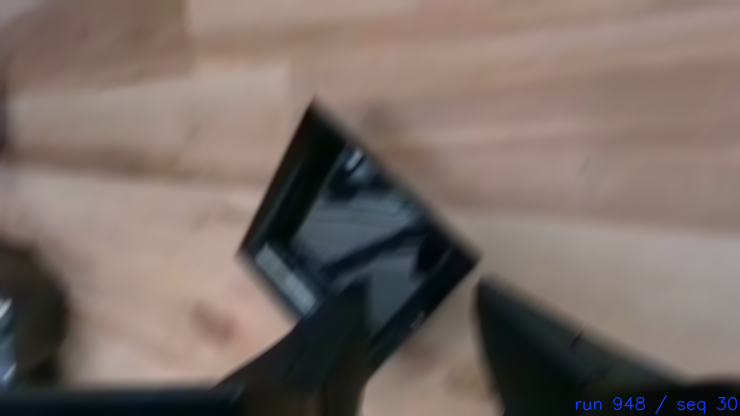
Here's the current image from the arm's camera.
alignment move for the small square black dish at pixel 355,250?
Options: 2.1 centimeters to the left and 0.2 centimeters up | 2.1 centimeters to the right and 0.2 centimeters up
2.1 centimeters to the left and 0.2 centimeters up

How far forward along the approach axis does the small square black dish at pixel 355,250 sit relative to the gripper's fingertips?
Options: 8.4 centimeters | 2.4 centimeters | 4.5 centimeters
2.4 centimeters

